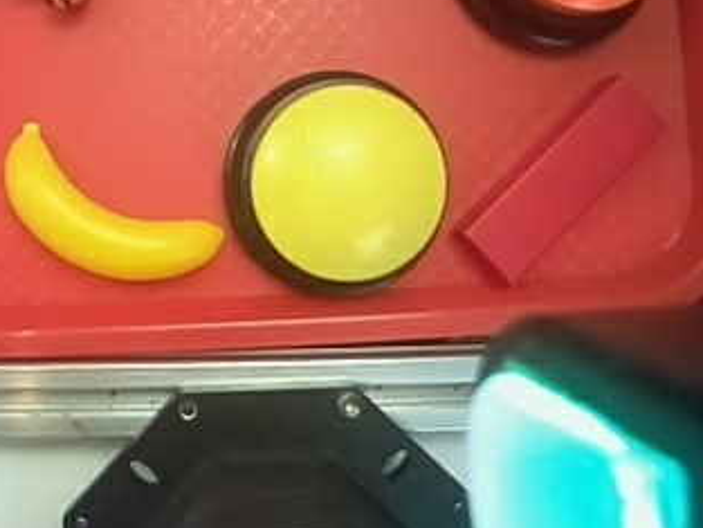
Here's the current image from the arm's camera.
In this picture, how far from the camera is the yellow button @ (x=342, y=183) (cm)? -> 26.4 centimetres.
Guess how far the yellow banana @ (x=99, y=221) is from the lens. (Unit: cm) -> 26.5 centimetres.
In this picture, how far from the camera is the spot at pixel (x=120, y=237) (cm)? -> 26.6 centimetres.
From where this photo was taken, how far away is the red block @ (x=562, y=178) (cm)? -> 30.2 centimetres.
